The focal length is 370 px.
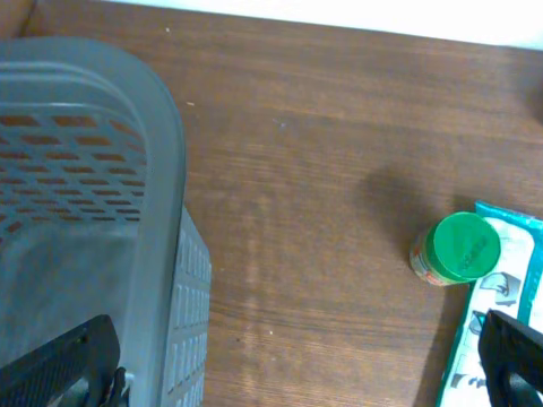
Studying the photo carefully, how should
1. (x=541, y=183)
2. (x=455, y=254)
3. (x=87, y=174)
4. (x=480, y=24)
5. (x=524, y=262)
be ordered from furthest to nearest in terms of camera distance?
(x=480, y=24)
(x=541, y=183)
(x=524, y=262)
(x=455, y=254)
(x=87, y=174)

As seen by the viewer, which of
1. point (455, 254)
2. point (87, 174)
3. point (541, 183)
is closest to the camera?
point (87, 174)

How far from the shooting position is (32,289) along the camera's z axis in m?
0.421

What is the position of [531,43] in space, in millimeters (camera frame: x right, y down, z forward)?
(365, -226, 485)

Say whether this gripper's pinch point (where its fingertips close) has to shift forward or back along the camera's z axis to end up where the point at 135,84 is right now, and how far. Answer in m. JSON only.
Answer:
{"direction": "forward", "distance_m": 0.087}

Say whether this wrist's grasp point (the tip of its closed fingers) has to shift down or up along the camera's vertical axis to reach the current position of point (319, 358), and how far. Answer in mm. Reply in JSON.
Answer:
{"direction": "down", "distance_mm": 136}

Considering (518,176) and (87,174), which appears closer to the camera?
(87,174)

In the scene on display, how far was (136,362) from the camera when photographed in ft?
0.484

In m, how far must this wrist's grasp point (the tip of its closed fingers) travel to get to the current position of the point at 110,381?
0.049

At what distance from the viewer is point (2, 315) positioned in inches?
16.24

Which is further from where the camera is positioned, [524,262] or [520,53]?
[520,53]

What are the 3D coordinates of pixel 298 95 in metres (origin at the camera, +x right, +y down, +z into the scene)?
(0.037, -0.146, 0.496)

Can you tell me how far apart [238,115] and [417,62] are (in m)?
0.262

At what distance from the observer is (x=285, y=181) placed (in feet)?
1.512

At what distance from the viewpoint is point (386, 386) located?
38.5cm

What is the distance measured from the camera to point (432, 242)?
34.6cm

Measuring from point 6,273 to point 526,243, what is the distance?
577 millimetres

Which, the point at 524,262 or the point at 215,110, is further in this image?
the point at 215,110

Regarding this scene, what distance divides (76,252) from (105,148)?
0.709 ft

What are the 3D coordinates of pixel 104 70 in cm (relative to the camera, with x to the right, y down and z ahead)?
(-8.1, -6.5, 18.5)

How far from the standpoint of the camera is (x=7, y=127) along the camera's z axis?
0.244 metres

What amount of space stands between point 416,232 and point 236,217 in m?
0.218

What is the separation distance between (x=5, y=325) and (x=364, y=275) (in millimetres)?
394

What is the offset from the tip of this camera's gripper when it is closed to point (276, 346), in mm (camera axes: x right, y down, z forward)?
(-1, 124, 310)

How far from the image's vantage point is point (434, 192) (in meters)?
0.443

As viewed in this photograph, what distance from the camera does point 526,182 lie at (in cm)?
43.8

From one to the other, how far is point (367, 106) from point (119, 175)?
1.067 ft
